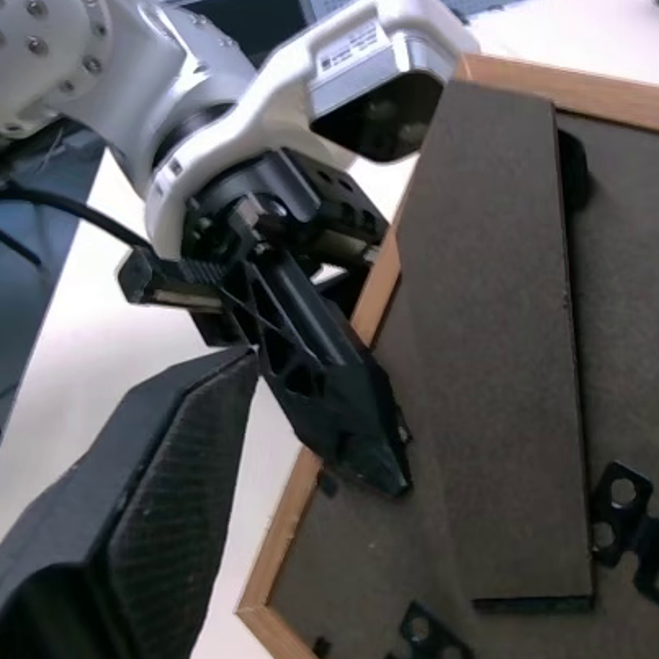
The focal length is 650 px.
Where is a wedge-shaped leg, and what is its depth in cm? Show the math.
Pixel: (497, 350)
Opposite edges: (457, 85), (500, 597)
Span in pixels = sqrt((500 - 457)^2 + (597 - 85)^2) = 514 px
True span: about 10.6 cm
Depth = focal length * true span / span in pixels = 650 * 10.6 / 514 = 13.4 cm
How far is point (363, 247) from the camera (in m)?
0.19
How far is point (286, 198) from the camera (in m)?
0.17
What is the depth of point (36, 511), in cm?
6.1
